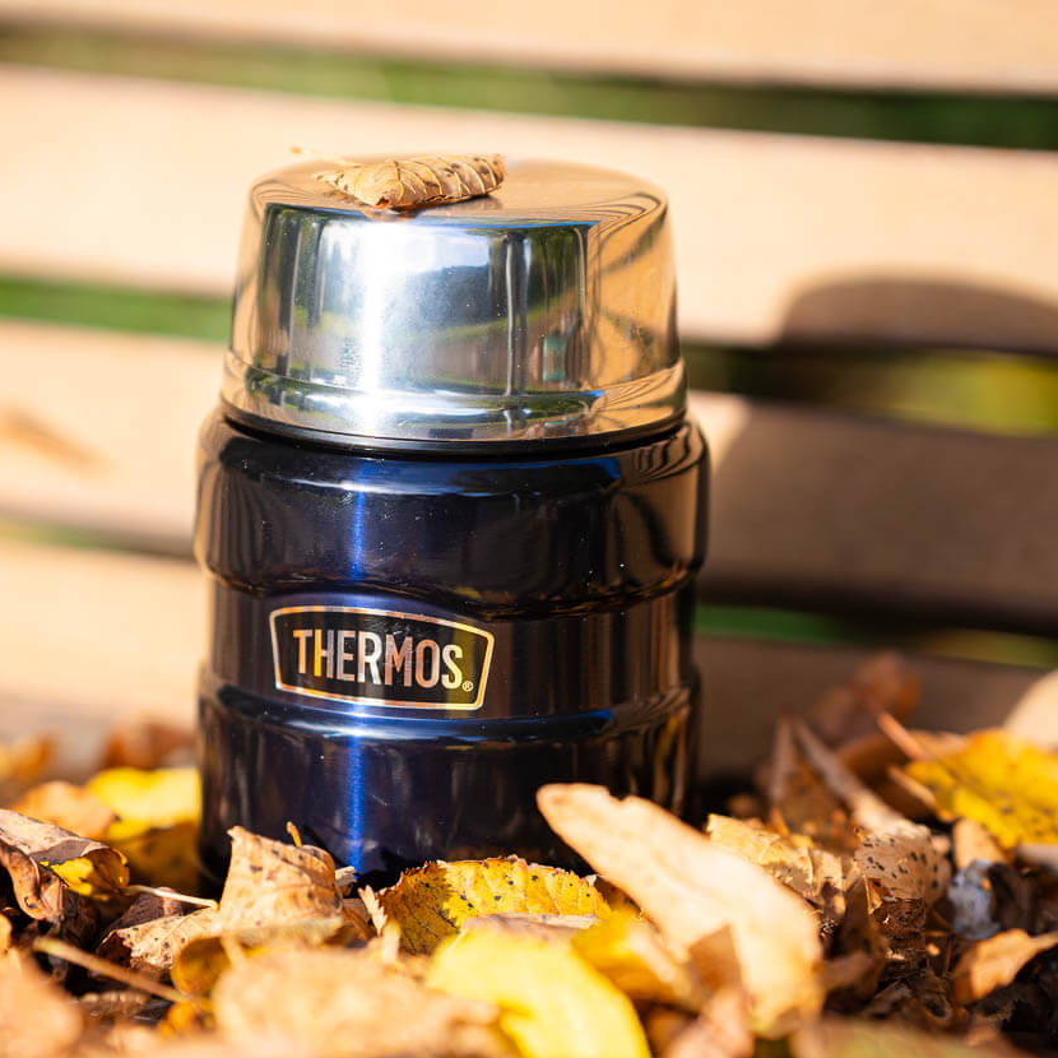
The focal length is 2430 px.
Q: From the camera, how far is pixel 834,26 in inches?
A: 22.8 inches.
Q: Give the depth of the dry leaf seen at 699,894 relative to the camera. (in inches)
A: 17.3 inches.
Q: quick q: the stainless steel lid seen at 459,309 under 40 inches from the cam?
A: Yes.
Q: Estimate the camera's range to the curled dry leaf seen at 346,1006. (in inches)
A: 16.4 inches.
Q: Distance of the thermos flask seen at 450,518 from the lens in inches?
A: 17.9 inches.
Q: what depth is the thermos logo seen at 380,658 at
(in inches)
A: 18.3 inches.
